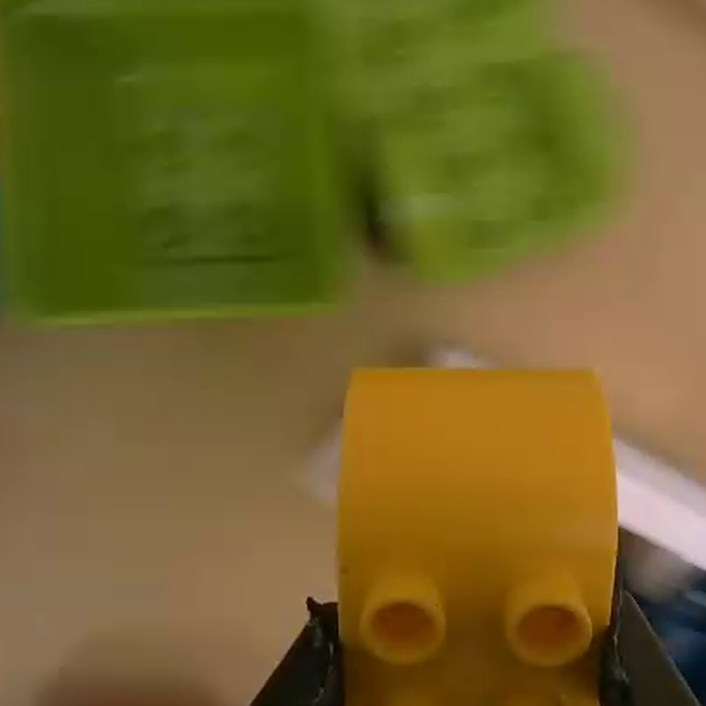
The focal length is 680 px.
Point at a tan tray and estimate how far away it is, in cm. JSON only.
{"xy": [109, 546], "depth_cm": 16.7}
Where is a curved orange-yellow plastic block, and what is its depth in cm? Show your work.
Position in the image: (477, 518)
Opposite edges: (339, 582), (612, 586)
Span in the image = sqrt((612 - 339)^2 + (586 - 582)^2) = 273 px
Actual span ≈ 2.9 cm
Distance = focal length * actual span / span in the image = 680 * 2.9 / 273 = 7.2 cm
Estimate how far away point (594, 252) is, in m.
0.172
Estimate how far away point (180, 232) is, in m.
0.140
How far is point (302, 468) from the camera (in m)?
0.170
